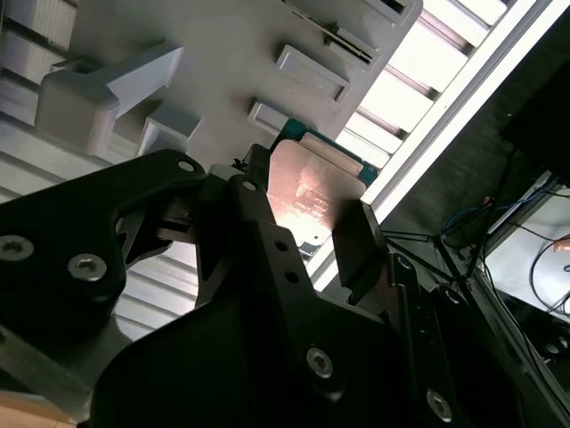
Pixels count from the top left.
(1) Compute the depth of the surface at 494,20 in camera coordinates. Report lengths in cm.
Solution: 25.8 cm
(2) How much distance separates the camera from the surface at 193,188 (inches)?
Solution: 4.1 in
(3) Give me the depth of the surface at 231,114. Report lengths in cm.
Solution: 29.3 cm
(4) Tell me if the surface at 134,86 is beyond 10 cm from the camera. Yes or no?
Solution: Yes
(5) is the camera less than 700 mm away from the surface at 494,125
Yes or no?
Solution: No
